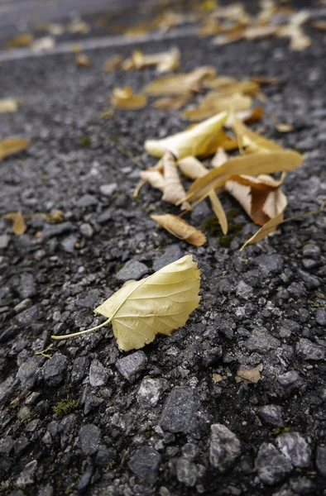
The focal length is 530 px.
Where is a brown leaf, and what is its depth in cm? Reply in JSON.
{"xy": [257, 196], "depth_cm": 25.9}
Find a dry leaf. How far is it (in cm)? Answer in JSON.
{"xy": [151, 304], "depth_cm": 20.5}
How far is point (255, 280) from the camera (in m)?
0.225
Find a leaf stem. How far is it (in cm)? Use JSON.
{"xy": [81, 331], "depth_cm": 21.5}
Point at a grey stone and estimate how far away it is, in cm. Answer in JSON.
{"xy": [222, 447], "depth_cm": 17.5}
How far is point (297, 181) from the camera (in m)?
0.285
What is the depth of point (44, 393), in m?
0.199
